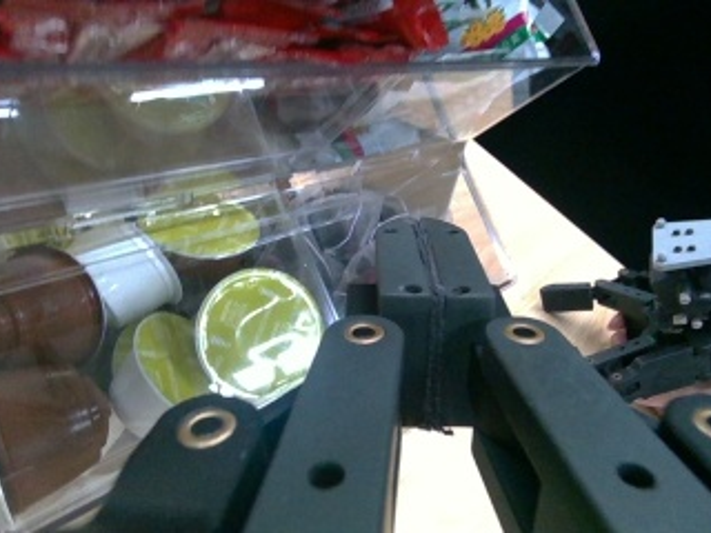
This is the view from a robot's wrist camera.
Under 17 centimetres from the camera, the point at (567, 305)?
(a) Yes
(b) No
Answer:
b
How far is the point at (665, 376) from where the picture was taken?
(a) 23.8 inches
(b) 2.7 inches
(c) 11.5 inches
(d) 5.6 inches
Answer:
c
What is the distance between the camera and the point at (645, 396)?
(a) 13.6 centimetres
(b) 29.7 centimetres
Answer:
b
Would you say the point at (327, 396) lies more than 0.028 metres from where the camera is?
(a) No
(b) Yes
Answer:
b
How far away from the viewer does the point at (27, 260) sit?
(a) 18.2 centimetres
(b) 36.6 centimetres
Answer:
a
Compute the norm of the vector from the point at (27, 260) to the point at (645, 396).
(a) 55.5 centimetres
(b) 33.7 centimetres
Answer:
b
